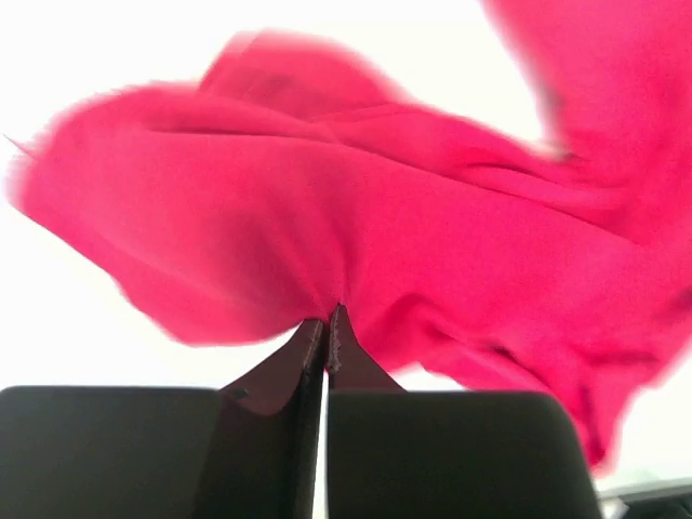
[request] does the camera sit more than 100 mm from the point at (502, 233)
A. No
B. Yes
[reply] B.
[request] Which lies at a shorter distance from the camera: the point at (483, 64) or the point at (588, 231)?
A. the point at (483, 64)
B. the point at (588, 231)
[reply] A.
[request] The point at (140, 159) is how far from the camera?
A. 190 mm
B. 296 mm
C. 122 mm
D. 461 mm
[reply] A.
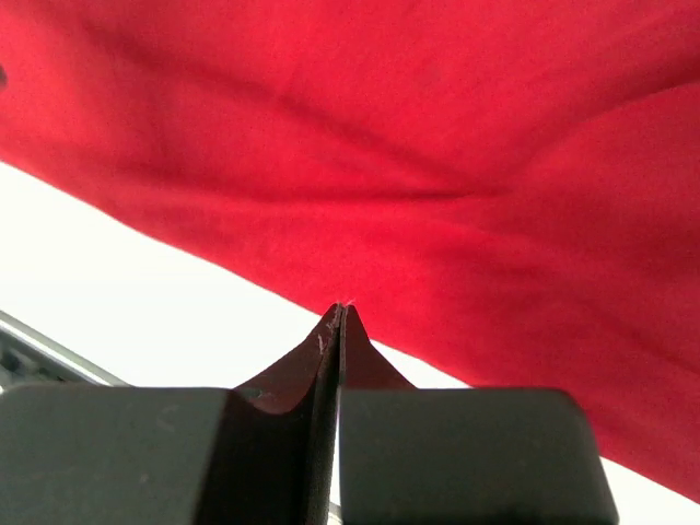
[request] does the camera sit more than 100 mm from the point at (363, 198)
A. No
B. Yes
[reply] B.
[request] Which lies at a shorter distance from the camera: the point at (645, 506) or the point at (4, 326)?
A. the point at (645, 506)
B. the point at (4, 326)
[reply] A.
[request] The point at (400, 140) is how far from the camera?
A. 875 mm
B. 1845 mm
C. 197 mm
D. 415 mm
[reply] C.
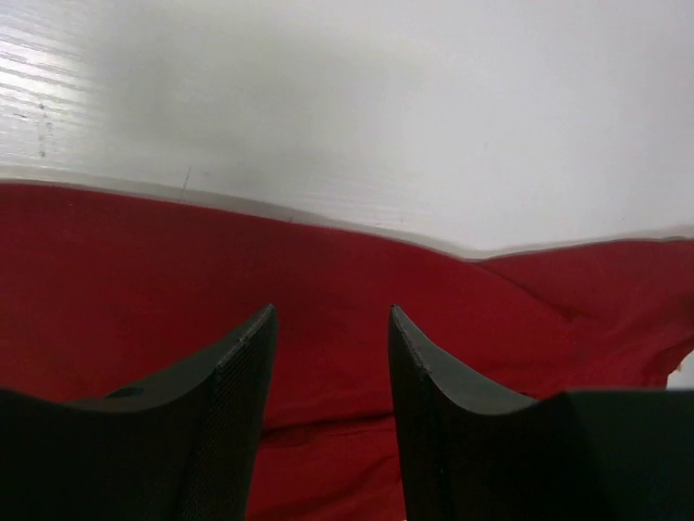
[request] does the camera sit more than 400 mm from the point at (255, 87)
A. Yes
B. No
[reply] B.
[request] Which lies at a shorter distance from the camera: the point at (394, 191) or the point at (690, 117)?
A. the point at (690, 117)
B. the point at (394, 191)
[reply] B.
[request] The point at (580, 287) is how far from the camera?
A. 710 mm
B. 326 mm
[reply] B.
